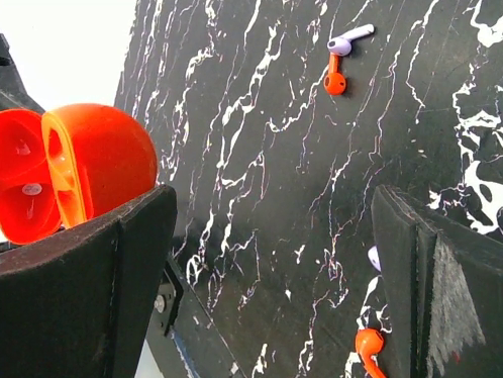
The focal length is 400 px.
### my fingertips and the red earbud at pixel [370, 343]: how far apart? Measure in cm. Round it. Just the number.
14

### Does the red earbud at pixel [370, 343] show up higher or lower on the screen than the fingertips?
lower

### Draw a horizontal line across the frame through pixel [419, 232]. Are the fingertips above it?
yes

